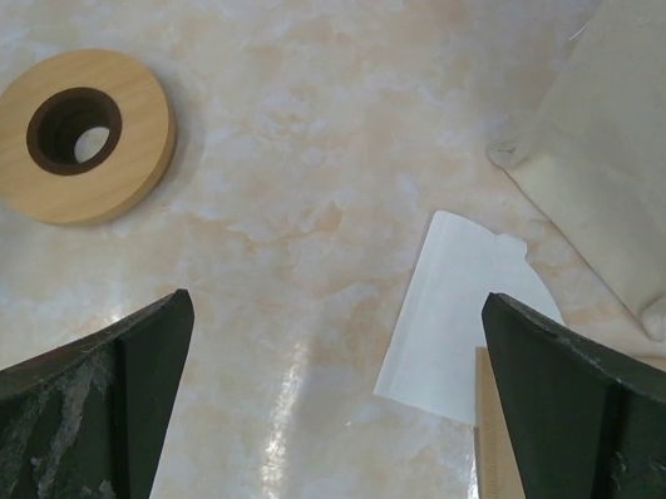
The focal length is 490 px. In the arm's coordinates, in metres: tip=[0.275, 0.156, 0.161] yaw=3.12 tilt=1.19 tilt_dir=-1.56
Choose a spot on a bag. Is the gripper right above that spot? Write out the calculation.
Bag: pixel (664, 120)
Spot straight below the gripper: (357, 348)
Gap right in the image ≈ 0.135 m
Gap up in the image ≈ 0.085 m
Image right, in the arm's axes = (cos(yaw), sin(yaw)) = (cos(3.12), sin(3.12)) = (-1.000, 0.022)
Image up, in the arm's axes = (-sin(yaw), cos(yaw)) = (-0.022, -1.000)
Move = gap right × image right + gap up × image up = 0.135 × (-1.000, 0.022) + 0.085 × (-0.022, -1.000) = (-0.137, -0.082) m
New position = tip + move = (0.275, 0.156) + (-0.137, -0.082) = (0.138, 0.074) m
Distance to move = √((-0.137)² + (-0.082)²) = 0.160 m
Lined up (within 0.02 m)? 0.160 ≥ 0.02, so no
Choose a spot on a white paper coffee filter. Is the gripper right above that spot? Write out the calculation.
White paper coffee filter: pixel (457, 321)
Spot straight below the gripper: (357, 348)
Gap right in the image ≈ 0.059 m
Gap up in the image ≈ 0.015 m
Image right, in the arm's axes = (cos(yaw), sin(yaw)) = (cos(3.12), sin(3.12)) = (-1.000, 0.022)
Image up, in the arm's axes = (-sin(yaw), cos(yaw)) = (-0.022, -1.000)
Move = gap right × image right + gap up × image up = 0.059 × (-1.000, 0.022) + 0.015 × (-0.022, -1.000) = (-0.059, -0.014) m
New position = tip + move = (0.275, 0.156) + (-0.059, -0.014) = (0.216, 0.142) m
Distance to move = √((-0.059)² + (-0.014)²) = 0.061 m
Lined up (within 0.02 m)? 0.061 ≥ 0.02, so no
